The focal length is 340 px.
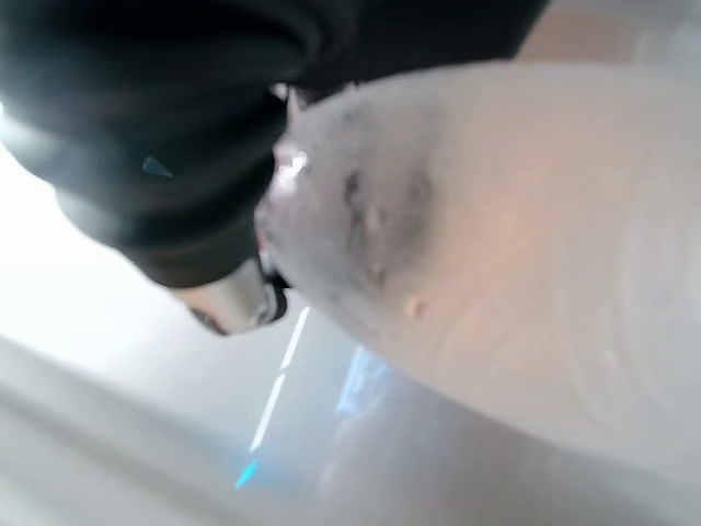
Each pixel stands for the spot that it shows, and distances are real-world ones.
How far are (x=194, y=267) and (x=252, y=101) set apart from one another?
1.75 inches

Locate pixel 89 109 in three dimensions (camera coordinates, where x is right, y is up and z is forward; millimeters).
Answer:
(-35, 24, 50)

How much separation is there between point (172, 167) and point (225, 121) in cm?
1.2

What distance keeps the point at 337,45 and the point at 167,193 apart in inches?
1.62

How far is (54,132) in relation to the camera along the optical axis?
0.053 meters

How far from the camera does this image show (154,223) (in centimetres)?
7.1

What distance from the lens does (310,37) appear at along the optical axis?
5.7 centimetres

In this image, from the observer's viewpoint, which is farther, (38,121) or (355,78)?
(355,78)

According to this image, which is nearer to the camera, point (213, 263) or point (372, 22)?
point (372, 22)

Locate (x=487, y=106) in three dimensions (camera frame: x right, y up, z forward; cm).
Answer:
(4.9, 5.5, 11.0)

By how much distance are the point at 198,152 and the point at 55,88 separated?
20mm

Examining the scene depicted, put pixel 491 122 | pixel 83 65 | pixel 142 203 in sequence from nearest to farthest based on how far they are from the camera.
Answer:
pixel 83 65 → pixel 142 203 → pixel 491 122

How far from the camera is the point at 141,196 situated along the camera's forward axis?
0.212 feet

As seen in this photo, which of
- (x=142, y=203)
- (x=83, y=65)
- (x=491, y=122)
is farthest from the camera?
(x=491, y=122)

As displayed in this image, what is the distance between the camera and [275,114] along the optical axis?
66mm

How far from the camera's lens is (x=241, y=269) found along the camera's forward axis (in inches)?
3.91

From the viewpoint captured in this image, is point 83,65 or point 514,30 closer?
point 83,65

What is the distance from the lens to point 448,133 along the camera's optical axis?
11.3cm

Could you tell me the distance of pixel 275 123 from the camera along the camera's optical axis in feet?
0.216

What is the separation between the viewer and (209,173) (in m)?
0.065

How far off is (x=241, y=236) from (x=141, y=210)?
21 millimetres

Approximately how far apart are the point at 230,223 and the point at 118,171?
2.2cm

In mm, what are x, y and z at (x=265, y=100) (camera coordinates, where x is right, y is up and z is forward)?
(-12, 33, 63)
